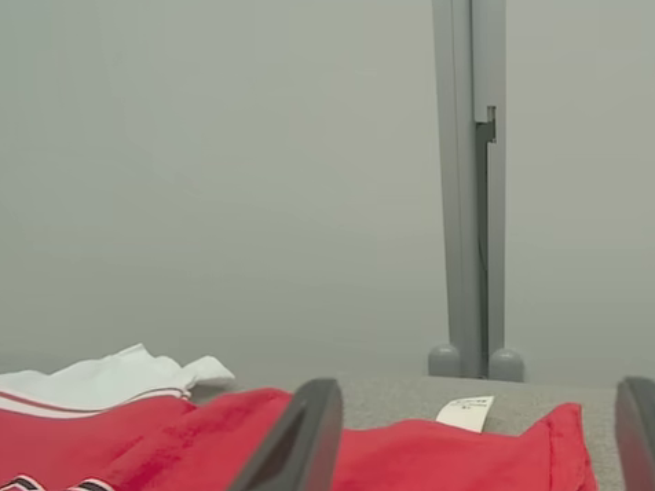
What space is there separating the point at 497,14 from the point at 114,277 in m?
0.54

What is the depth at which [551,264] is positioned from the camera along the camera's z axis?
26.68 inches

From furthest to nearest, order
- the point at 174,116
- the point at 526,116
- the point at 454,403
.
the point at 174,116 > the point at 526,116 > the point at 454,403

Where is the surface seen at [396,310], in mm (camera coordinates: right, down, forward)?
(77, 73, 762)

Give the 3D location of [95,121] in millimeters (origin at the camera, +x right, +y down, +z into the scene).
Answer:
(-249, -132, 831)

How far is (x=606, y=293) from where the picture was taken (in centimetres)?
66.2

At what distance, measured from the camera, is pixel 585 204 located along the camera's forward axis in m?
0.65

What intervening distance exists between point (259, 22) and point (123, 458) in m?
0.51

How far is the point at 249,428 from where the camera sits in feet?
1.13

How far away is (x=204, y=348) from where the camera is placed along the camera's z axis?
86.8cm

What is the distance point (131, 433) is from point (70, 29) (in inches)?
22.63

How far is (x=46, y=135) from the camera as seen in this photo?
86.1cm

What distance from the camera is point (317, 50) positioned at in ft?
2.34

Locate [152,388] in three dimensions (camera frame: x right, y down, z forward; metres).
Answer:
(-0.100, 0.084, 0.411)

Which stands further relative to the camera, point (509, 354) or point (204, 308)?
point (204, 308)

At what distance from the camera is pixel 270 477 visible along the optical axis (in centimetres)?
8.6

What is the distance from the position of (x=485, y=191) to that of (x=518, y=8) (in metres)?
0.17

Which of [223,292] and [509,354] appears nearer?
[509,354]

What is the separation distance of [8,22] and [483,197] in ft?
1.79

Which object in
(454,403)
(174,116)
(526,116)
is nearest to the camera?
(454,403)

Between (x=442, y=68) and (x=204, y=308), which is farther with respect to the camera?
(x=204, y=308)

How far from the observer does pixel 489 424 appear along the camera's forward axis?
0.36 meters

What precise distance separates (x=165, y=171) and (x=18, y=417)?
0.45 metres
